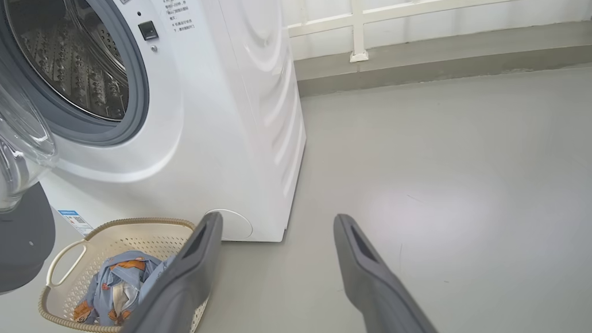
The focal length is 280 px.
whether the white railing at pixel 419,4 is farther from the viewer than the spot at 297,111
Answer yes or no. Yes
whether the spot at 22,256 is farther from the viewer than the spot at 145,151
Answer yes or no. No
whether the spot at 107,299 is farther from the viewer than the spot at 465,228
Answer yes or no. No
